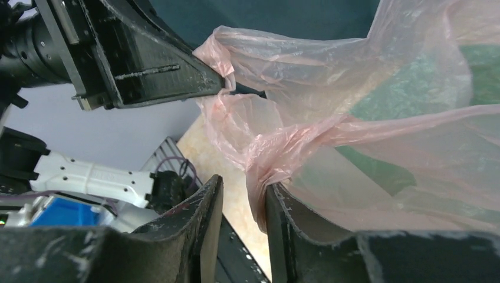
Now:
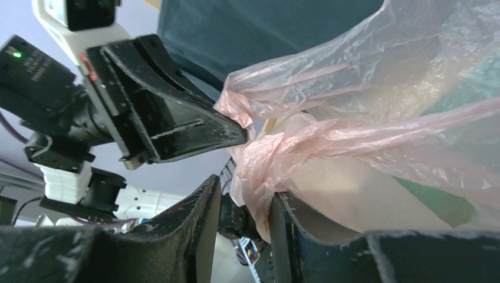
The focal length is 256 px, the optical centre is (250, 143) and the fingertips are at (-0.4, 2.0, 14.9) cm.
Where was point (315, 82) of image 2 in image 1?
[294, 67]
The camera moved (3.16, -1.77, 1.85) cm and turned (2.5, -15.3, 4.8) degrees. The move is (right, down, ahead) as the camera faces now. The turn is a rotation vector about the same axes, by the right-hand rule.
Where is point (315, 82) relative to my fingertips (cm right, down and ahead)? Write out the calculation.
In image 1: (294, 67)
Lens distortion: small
With the camera's turn undone = (294, 67) rotated by (-2.5, 15.3, -4.8) degrees = (362, 67)
Parallax in x = 362 - 315 = 47 px
Pixels from centre = 362 - 250 = 112 px
Depth = (focal length * move right - pixels from centre * move ahead) / parallax = (256 * 3.16 - 112 * 1.85) / 47 = (808.96 - 207.2) / 47 = 601.76 / 47 = 12.8 cm
Right of the camera = (x - centre x) * depth / focal length = (315 - 250) * 12.8 / 256 = 3.2 cm
Down from the camera = (y - centre y) * depth / focal length = (82 - 143) * 12.8 / 256 = -3.1 cm
From the fingertips = (right, down, depth) - fingertips = (3.2, -3.1, 12.8) - (-0.4, 2.0, 14.9) = (3.6, -5.1, -2.1) cm
Would the fingertips close on that exact spot? no
